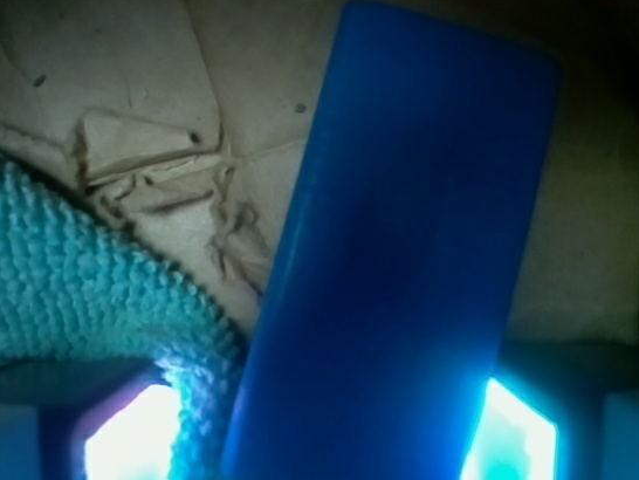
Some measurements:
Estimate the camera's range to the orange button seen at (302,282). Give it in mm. The camera can't see the orange button from here.
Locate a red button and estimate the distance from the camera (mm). I'd need a view that shows the red button, and this one doesn't.
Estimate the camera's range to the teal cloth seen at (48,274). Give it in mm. It's roughly 61mm from the lens.
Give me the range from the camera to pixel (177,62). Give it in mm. The camera is 62mm from pixel (177,62).
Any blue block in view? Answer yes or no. yes
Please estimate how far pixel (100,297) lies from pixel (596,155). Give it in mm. Looks like 90mm.
